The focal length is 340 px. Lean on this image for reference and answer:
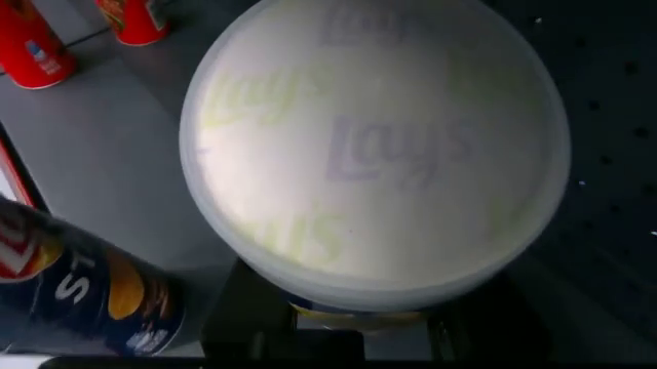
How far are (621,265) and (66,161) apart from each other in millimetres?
472

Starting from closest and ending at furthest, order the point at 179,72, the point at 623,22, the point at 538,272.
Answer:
1. the point at 623,22
2. the point at 538,272
3. the point at 179,72

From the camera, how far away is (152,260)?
0.274 meters

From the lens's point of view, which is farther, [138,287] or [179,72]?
[179,72]

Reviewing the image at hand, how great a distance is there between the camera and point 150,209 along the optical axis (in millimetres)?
299

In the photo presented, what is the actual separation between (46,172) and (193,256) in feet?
0.577

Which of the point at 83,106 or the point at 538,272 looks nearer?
the point at 538,272

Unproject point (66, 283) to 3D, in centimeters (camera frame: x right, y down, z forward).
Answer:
(-11.5, 4.4, 15.0)

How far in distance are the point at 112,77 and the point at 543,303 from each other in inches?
19.14

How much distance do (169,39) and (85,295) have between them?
14.30 inches

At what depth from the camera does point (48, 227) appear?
15.2 centimetres

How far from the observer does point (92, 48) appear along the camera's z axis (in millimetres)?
409

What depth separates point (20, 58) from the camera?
1.120 feet

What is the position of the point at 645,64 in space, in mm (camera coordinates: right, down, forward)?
(154, -59, 159)

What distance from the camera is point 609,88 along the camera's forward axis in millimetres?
174

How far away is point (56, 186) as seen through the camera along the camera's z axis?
0.309m

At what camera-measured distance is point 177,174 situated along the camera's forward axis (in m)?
0.319

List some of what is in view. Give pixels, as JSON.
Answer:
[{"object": "white lid", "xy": [375, 144]}]
